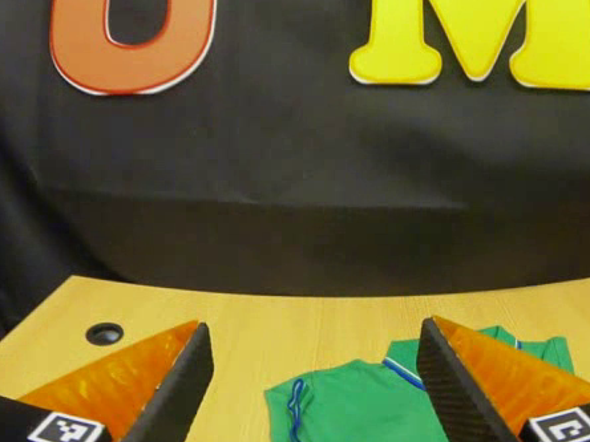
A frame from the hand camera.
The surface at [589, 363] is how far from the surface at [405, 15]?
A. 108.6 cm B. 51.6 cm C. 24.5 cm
B.
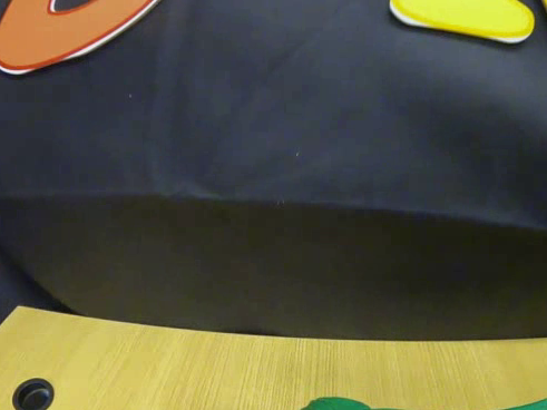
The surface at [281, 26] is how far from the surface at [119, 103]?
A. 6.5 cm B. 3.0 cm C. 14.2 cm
C.
